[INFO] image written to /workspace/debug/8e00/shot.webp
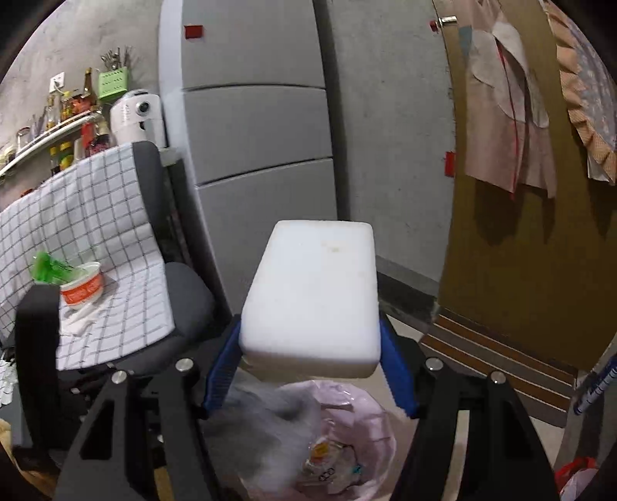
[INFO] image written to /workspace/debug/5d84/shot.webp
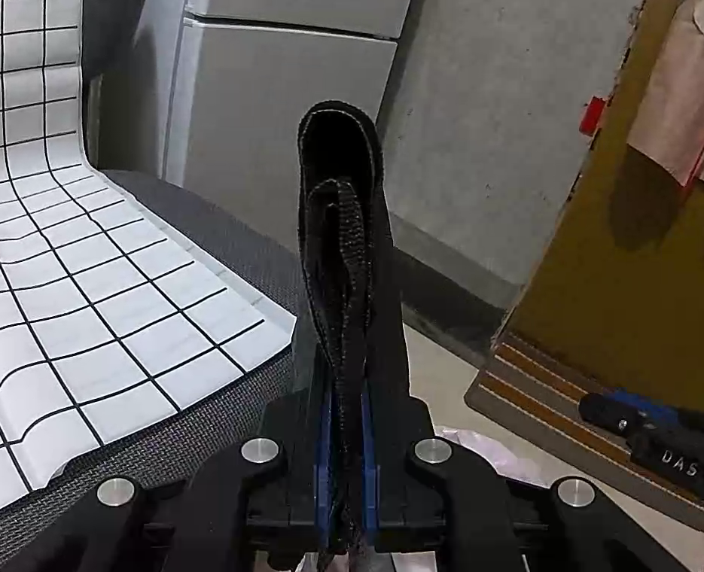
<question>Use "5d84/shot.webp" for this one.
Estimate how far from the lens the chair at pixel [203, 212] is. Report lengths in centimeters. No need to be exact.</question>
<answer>Seen from the camera, the chair at pixel [203, 212] lies at a depth of 40 centimetres.</answer>
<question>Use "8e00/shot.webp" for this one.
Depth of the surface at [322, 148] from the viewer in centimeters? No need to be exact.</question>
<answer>As far as I can tell, the surface at [322, 148] is 77 centimetres from the camera.</answer>
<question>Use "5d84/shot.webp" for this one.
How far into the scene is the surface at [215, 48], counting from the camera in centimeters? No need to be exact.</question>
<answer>The surface at [215, 48] sits 50 centimetres from the camera.</answer>
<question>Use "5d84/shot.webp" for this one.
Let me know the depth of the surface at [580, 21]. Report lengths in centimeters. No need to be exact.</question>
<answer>Relative to the camera, the surface at [580, 21] sits at a depth of 71 centimetres.</answer>
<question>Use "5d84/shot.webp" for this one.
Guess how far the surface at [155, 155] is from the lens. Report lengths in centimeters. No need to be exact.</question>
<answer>Looking through the camera, the surface at [155, 155] is about 60 centimetres away.</answer>
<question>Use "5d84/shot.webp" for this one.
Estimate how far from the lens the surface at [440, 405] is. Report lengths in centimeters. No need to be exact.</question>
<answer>Measured from the camera, the surface at [440, 405] is 93 centimetres away.</answer>
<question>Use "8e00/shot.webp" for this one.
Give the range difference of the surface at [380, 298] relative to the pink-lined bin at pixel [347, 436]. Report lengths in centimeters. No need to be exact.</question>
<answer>The surface at [380, 298] is farther from the camera than the pink-lined bin at pixel [347, 436] by 70 centimetres.</answer>
